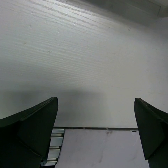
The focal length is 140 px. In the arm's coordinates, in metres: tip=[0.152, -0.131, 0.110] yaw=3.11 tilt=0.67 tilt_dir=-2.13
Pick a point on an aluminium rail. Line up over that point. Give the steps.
Aluminium rail: at (55, 145)
Where the gripper would land: (75, 78)
Gap right in the image ≈ -0.046 m
Gap up in the image ≈ -0.133 m
Image right, in the arm's axes = (cos(yaw), sin(yaw)) = (cos(3.11), sin(3.11)) = (-1.000, 0.032)
Image up, in the arm's axes = (-sin(yaw), cos(yaw)) = (-0.032, -1.000)
Move = gap right × image right + gap up × image up = -0.046 × (-1.000, 0.032) + (-0.133) × (-0.032, -1.000) = (0.050, 0.132) m
Target = tip + move = (0.152, -0.131) + (0.050, 0.132) = (0.202, 0.001) m
Length of the move = √(0.050² + 0.132²) = 0.141 m
Lined up before the move (within 0.02 m)? 0.141 ≥ 0.02, so no
